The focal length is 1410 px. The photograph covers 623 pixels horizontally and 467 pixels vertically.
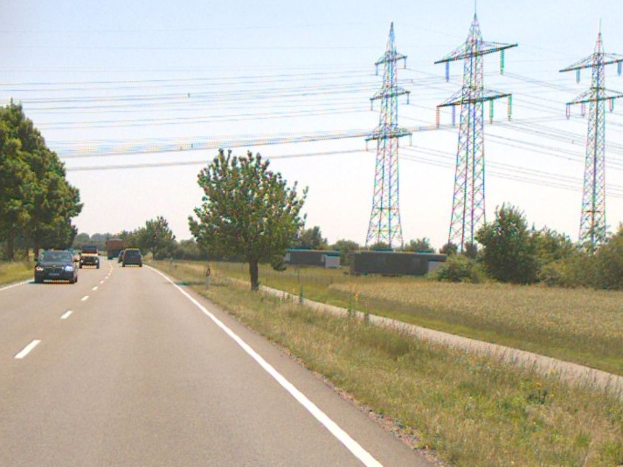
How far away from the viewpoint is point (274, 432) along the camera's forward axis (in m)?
12.2

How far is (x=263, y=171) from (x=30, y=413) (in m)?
57.4

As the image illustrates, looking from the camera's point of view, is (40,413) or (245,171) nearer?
(40,413)

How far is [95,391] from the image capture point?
15.4 meters

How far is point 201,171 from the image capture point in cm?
7098

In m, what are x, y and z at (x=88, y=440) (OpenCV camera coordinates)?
(-1.84, 1.63, 11.54)

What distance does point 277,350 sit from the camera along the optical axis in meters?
22.4

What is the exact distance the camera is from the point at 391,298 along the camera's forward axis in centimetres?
6933

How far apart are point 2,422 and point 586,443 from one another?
526cm

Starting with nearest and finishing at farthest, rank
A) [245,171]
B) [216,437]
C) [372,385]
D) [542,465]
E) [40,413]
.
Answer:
[542,465]
[216,437]
[40,413]
[372,385]
[245,171]

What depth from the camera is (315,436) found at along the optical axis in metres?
12.0

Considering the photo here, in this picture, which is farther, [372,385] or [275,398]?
[372,385]

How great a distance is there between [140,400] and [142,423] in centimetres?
205

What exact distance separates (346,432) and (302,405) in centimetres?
219

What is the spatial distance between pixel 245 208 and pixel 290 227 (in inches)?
112

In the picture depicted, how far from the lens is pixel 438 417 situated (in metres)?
13.4

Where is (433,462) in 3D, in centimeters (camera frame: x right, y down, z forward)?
(91, 164, 1070)

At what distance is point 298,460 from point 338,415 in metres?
2.99

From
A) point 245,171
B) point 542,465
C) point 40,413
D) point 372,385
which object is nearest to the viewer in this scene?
point 542,465

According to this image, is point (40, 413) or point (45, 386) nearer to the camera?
point (40, 413)

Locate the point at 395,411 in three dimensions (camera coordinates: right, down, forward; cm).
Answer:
(82, 168, 1410)

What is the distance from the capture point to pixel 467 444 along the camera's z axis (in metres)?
11.4

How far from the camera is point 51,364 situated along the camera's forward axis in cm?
1882
